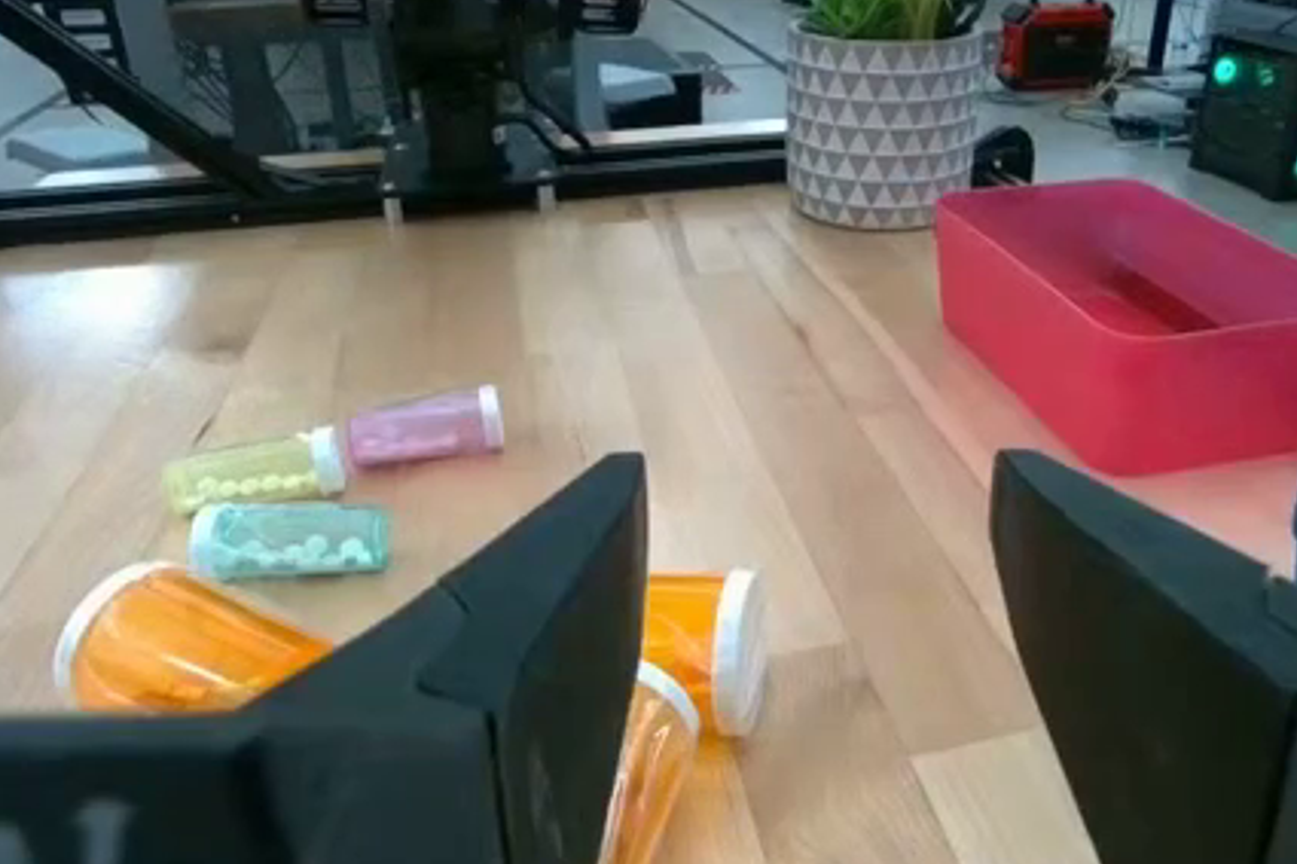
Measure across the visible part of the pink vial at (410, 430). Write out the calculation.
Actual span ≈ 6.0 cm
Edges: (350, 441), (497, 416)
Span in the image = √((497 − 350)² + (441 − 416)²) = 149 px
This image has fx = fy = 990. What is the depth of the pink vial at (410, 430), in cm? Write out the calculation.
Distance = focal length × actual span / span in the image = 990 × 6.0 / 149 = 39.9 cm
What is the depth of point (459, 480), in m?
0.399
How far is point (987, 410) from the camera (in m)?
0.448
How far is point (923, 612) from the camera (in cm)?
32.9
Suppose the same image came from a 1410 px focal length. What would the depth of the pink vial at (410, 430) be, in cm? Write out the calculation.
Distance = focal length × actual span / span in the image = 1410 × 6.0 / 149 = 56.8 cm
